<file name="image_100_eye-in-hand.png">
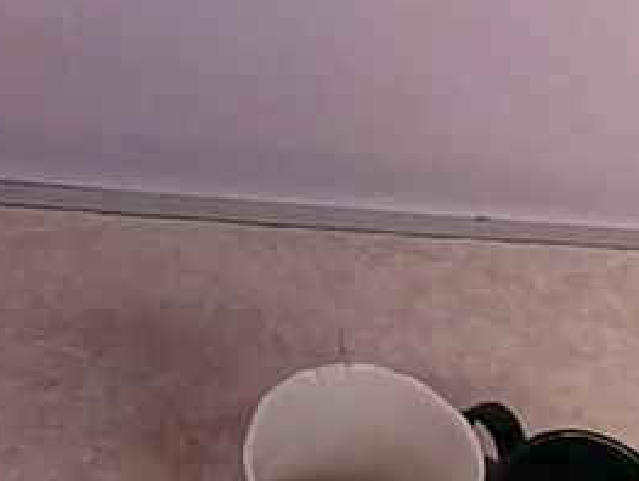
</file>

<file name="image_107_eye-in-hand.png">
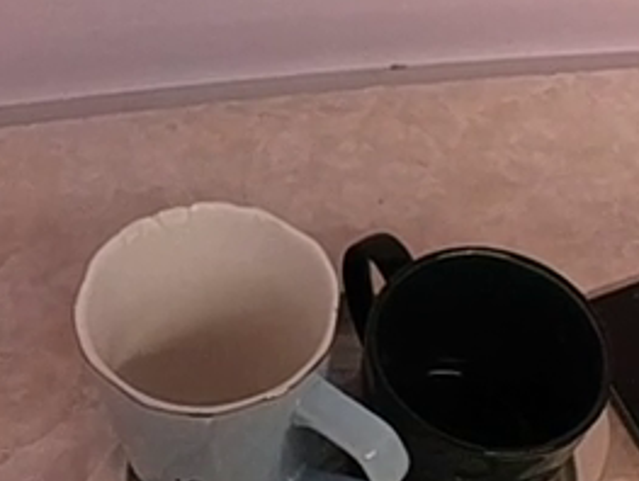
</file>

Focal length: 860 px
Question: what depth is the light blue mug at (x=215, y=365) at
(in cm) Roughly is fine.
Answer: From the lens, the light blue mug at (x=215, y=365) is about 32 centimetres away.

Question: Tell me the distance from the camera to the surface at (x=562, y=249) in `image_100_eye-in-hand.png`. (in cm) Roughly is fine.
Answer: The camera sees the surface at (x=562, y=249) in `image_100_eye-in-hand.png` at a depth of 57 centimetres.

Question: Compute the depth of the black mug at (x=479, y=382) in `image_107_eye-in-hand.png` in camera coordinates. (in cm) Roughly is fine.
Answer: The depth of the black mug at (x=479, y=382) in `image_107_eye-in-hand.png` is 35 centimetres.

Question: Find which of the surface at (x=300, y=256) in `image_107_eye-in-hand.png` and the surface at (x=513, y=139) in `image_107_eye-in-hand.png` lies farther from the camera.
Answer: When the surface at (x=300, y=256) in `image_107_eye-in-hand.png` and the surface at (x=513, y=139) in `image_107_eye-in-hand.png` are compared by camera distance, the farther is the surface at (x=513, y=139) in `image_107_eye-in-hand.png`.

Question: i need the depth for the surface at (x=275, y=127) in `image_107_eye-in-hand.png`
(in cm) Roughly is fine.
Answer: Measured from the camera, the surface at (x=275, y=127) in `image_107_eye-in-hand.png` is 50 centimetres away.

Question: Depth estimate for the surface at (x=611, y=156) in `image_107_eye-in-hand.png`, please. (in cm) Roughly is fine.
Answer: The surface at (x=611, y=156) in `image_107_eye-in-hand.png` appears at a camera distance of 50 centimetres.

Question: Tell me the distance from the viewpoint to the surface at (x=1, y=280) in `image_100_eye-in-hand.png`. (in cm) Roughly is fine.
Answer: The distance from the camera to the surface at (x=1, y=280) in `image_100_eye-in-hand.png` comes out to 46 centimetres.

